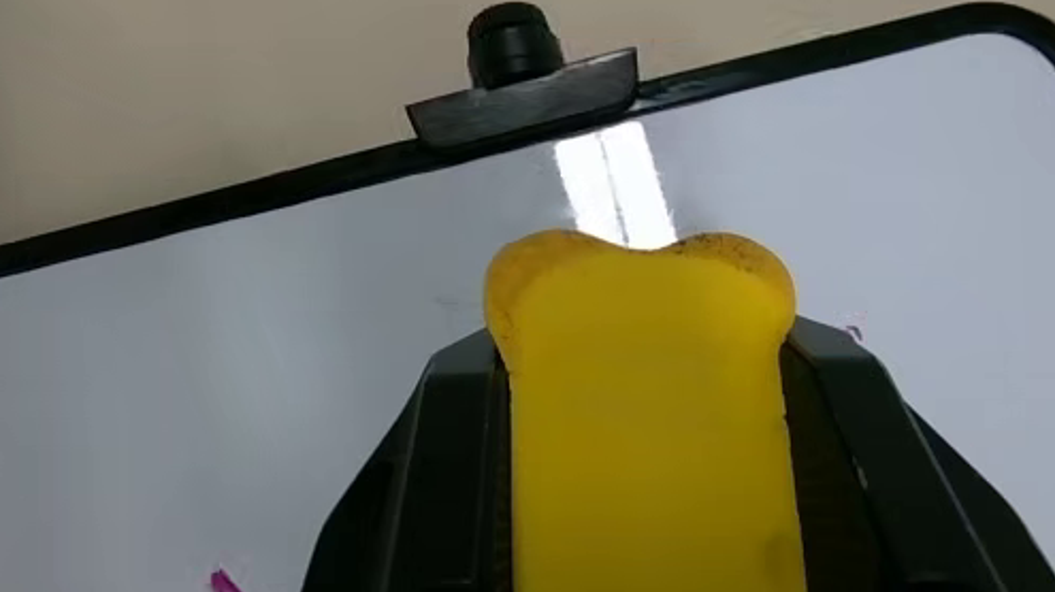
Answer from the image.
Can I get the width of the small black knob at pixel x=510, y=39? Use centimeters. 1.2 centimeters.
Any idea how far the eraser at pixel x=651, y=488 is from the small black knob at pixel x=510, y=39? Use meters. 0.066 meters.
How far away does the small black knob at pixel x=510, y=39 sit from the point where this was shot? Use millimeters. 113 millimeters.
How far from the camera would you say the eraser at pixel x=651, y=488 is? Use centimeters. 7.4 centimeters.
